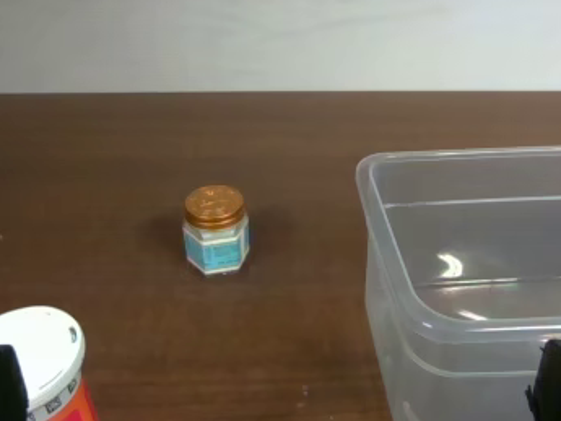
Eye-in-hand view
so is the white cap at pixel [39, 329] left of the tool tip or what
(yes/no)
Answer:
Yes.
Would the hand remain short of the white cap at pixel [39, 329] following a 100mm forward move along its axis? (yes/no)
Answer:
No.
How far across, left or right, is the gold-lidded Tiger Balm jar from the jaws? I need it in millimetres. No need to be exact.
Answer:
Left by 44mm.
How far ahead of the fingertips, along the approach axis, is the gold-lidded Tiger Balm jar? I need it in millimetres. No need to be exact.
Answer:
~221mm.
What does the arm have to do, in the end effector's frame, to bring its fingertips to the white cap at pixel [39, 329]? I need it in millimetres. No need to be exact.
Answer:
Left by 75mm, then down by 39mm, then forward by 55mm.
